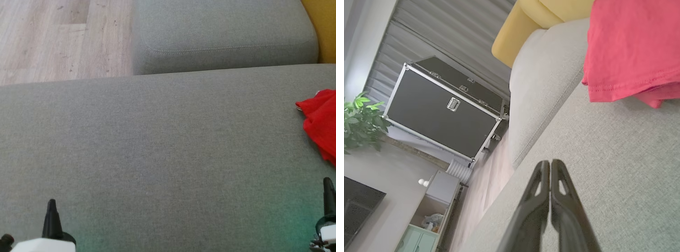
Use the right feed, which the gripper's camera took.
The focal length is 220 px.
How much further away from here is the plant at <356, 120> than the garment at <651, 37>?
288 cm
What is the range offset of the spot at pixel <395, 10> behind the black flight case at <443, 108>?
72 cm
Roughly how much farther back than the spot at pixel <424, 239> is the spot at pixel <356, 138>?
89 cm
